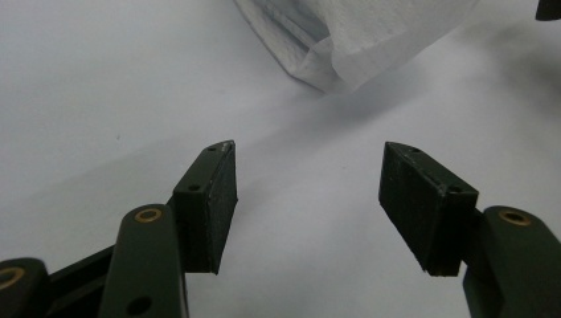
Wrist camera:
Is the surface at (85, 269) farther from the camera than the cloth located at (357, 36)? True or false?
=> false
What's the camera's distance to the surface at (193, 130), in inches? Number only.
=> 5.7
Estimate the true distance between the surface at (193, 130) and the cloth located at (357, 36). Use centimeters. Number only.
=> 8.9
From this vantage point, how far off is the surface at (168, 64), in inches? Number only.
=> 6.1
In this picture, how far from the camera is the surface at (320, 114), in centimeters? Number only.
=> 17.3
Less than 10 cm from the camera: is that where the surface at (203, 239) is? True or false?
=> true
